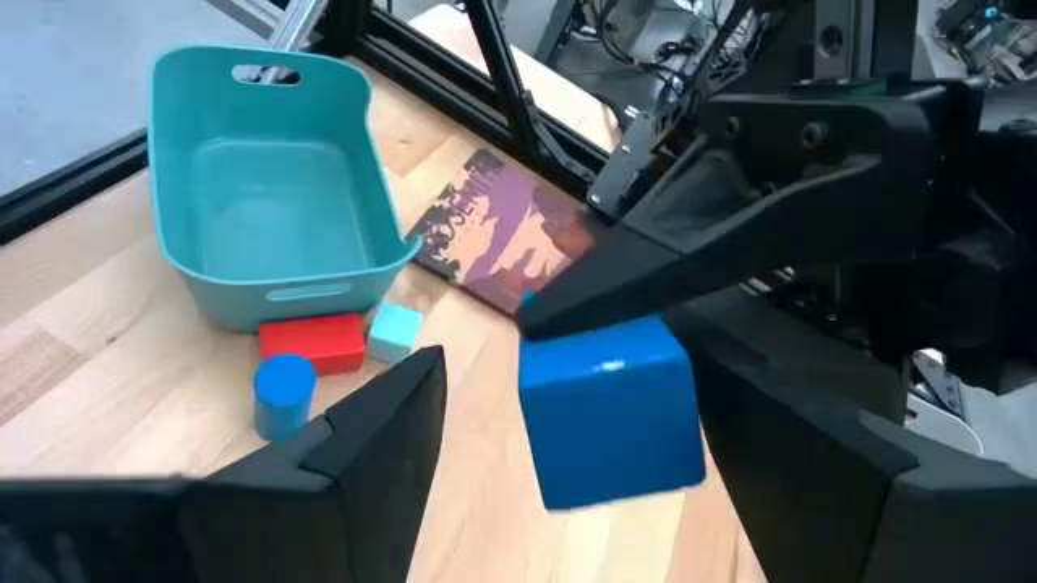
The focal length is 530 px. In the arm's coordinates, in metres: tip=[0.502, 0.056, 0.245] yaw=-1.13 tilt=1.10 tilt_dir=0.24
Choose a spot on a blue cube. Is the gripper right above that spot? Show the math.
Blue cube: pixel (614, 412)
Where the gripper would land: (567, 375)
Error right in the image: about 0.002 m
Error up in the image: about -0.014 m
Image right, in the arm's axes = (cos(yaw), sin(yaw)) = (cos(-1.13), sin(-1.13)) = (0.427, -0.904)
Image up, in the arm's axes = (-sin(yaw), cos(yaw)) = (0.904, 0.427)
Move = error right * image right + error up * image up = 0.002 * (0.427, -0.904) + (-0.014) * (0.904, 0.427) = (-0.012, -0.008) m
Goal = tip + move = (0.502, 0.056) + (-0.012, -0.008) = (0.490, 0.048) m
Distance to move = sqrt((-0.012)^2 + (-0.008)^2) = 0.014 m
Lined up (within 0.02 m)? 0.014 < 0.02, so yes
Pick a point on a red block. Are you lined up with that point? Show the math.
Red block: pixel (311, 339)
Where the gripper would land: (567, 375)
Error right in the image: about -0.066 m
Error up in the image: about 0.126 m
Image right, in the arm's axes = (cos(yaw), sin(yaw)) = (cos(-1.13), sin(-1.13)) = (0.427, -0.904)
Image up, in the arm's axes = (-sin(yaw), cos(yaw)) = (0.904, 0.427)
Move = error right * image right + error up * image up = -0.066 * (0.427, -0.904) + 0.126 * (0.904, 0.427) = (0.086, 0.113) m
Goal = tip + move = (0.502, 0.056) + (0.086, 0.113) = (0.588, 0.169) m
Distance to move = sqrt(0.086^2 + 0.113^2) = 0.142 m
Lined up (within 0.02 m)? 0.142 >= 0.02, so no
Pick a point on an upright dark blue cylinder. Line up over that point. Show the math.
Upright dark blue cylinder: pixel (284, 389)
Where the gripper would land: (567, 375)
Error right in the image: about -0.069 m
Error up in the image: about 0.083 m, after correcting for the viewing angle (in raw pixels, the point is below the landing spot)
Image right, in the arm's axes = (cos(yaw), sin(yaw)) = (cos(-1.13), sin(-1.13)) = (0.427, -0.904)
Image up, in the arm's axes = (-sin(yaw), cos(yaw)) = (0.904, 0.427)
Move = error right * image right + error up * image up = -0.069 * (0.427, -0.904) + 0.083 * (0.904, 0.427) = (0.046, 0.098) m
Goal = tip + move = (0.502, 0.056) + (0.046, 0.098) = (0.548, 0.154) m
Distance to move = sqrt(0.046^2 + 0.098^2) = 0.108 m
Already lined up (within 0.02 m)? 0.108 >= 0.02, so no
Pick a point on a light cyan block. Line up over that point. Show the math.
Light cyan block: pixel (392, 329)
Where the gripper would land: (567, 375)
Error right in the image: about -0.018 m
Error up in the image: about 0.145 m
Image right, in the arm's axes = (cos(yaw), sin(yaw)) = (cos(-1.13), sin(-1.13)) = (0.427, -0.904)
Image up, in the arm's axes = (-sin(yaw), cos(yaw)) = (0.904, 0.427)
Move = error right * image right + error up * image up = -0.018 * (0.427, -0.904) + 0.145 * (0.904, 0.427) = (0.123, 0.078) m
Goal = tip + move = (0.502, 0.056) + (0.123, 0.078) = (0.625, 0.134) m
Distance to move = sqrt(0.123^2 + 0.078^2) = 0.146 m
Already lined up (within 0.02 m)? 0.146 >= 0.02, so no
